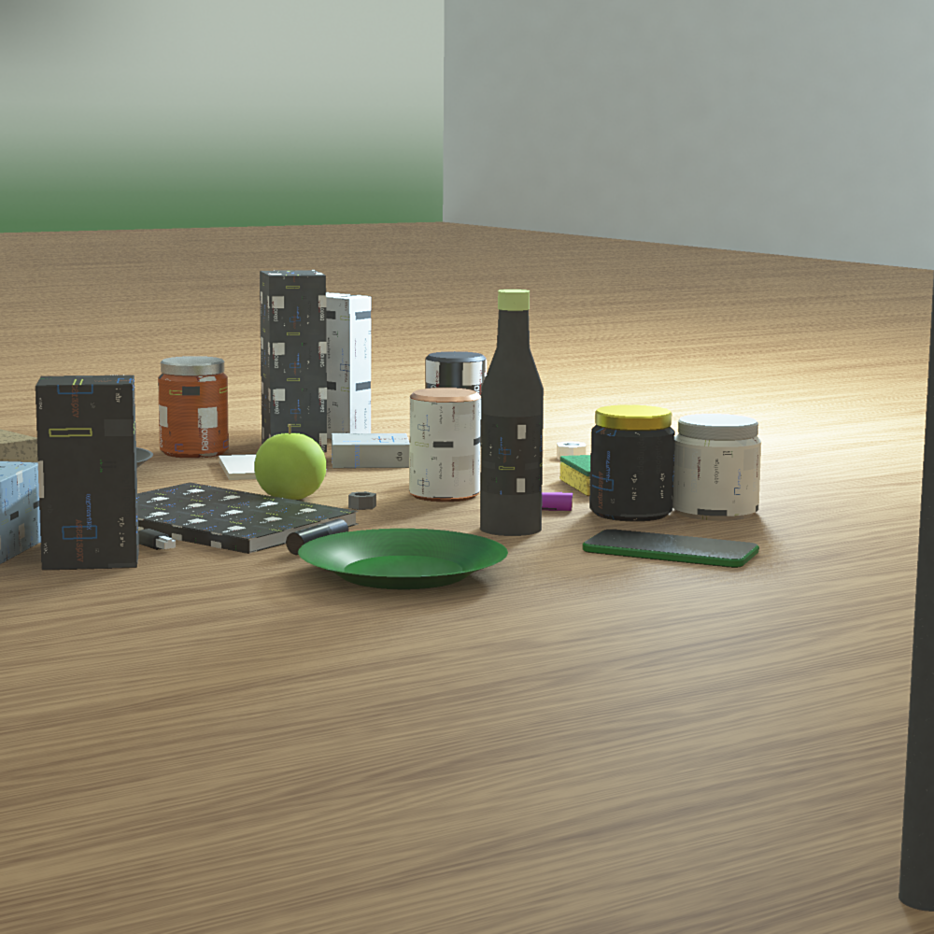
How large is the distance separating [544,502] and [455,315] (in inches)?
74.93

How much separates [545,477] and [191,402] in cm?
42.2

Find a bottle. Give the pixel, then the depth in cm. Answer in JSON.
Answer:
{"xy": [512, 427], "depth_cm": 172.3}

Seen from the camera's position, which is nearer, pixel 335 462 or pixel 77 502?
pixel 77 502

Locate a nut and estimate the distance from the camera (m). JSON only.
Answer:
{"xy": [362, 501], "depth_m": 1.852}

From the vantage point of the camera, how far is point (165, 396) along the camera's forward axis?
2118 millimetres

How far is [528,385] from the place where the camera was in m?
1.722

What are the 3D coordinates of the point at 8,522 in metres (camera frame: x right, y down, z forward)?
(-0.408, 0.049, 1.626)

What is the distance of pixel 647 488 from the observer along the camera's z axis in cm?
180.0

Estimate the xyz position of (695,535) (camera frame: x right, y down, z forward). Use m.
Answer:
(0.219, 0.066, 1.752)

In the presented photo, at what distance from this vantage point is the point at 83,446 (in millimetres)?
1579

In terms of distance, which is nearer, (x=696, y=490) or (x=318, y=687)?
(x=318, y=687)

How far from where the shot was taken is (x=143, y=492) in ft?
6.107

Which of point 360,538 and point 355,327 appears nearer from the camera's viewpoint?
point 360,538

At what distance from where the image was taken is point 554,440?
2.268m

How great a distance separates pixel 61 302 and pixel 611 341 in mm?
1290

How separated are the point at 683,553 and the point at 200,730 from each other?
0.598 m

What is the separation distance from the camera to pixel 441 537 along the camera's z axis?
1662 mm

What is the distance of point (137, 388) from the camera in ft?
8.779
